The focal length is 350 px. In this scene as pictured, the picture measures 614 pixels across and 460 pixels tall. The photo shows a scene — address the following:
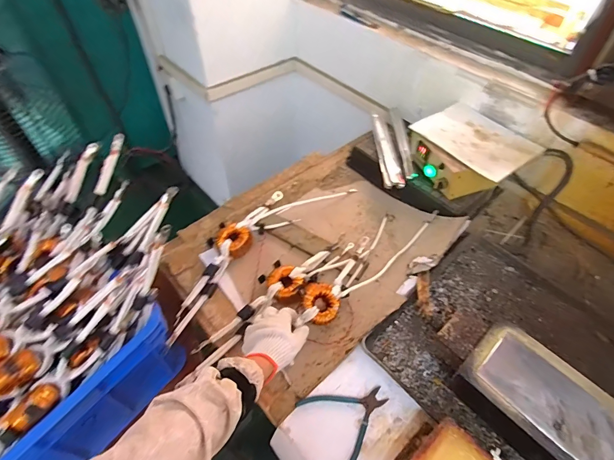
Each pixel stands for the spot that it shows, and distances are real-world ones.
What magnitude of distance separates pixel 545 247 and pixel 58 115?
6.774 ft

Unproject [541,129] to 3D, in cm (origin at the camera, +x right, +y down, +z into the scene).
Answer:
(55.4, -23.8, 81.0)

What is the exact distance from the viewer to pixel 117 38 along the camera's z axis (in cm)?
153.8

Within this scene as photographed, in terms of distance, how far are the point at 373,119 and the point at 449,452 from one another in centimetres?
81.6

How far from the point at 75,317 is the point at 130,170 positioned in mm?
1530

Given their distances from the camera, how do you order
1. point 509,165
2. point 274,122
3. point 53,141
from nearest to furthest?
point 509,165, point 274,122, point 53,141

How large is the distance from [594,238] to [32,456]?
1.164 meters

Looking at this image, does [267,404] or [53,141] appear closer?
[267,404]

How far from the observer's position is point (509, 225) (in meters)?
0.857

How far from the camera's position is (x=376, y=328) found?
65.4cm

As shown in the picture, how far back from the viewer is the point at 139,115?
1.789 meters

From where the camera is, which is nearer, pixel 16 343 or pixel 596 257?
pixel 16 343

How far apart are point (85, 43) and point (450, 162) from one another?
5.075ft

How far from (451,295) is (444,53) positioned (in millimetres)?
665

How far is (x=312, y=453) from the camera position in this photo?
545 mm

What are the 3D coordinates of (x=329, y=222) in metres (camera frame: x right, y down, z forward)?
(0.056, -0.020, 0.876)

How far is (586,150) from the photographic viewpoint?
0.765 metres

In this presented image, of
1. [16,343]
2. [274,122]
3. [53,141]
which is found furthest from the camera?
[53,141]

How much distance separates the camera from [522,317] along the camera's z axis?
2.224 feet

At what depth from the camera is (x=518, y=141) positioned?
81.9 cm

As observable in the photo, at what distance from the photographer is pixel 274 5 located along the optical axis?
127.2 centimetres

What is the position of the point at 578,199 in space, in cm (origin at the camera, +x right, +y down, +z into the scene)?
(64.1, -7.1, 80.5)
